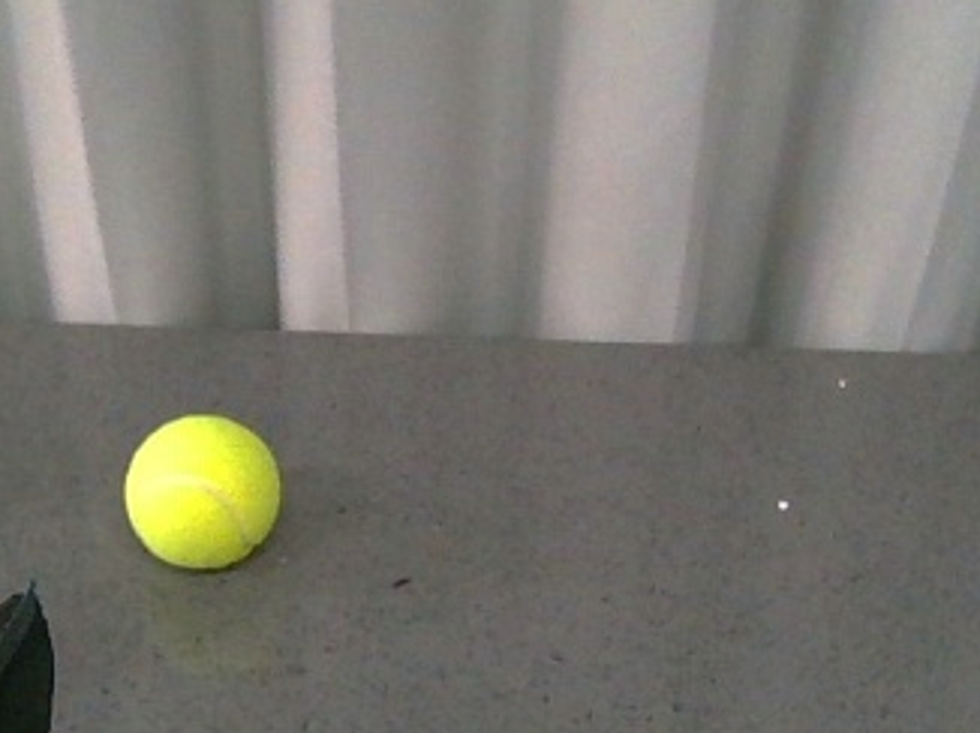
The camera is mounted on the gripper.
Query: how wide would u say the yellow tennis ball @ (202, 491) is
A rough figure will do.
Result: Roughly 7 cm
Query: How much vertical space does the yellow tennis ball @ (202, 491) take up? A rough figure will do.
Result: Roughly 6 cm
